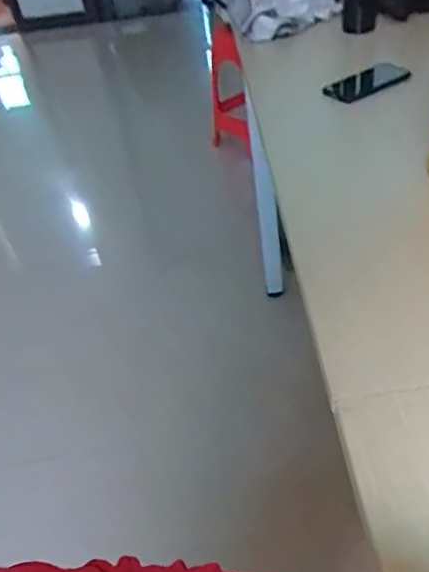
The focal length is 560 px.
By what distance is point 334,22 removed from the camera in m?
1.541

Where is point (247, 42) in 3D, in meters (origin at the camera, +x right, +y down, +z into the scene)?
(0.088, -0.560, 1.478)

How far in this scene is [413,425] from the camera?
0.476 metres

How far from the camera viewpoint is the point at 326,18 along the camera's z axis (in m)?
1.525

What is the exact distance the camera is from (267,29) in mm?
1479

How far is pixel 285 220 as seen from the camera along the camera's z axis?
1.932 m

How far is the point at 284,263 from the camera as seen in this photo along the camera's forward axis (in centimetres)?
198.8

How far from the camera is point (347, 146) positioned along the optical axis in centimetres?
180.7

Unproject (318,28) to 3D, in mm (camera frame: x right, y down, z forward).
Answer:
(269, -623, 1540)

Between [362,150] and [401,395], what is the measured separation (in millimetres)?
1441

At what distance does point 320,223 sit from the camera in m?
1.947

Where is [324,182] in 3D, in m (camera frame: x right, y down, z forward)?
(0.357, -0.315, 1.865)

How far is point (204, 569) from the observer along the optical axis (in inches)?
13.28
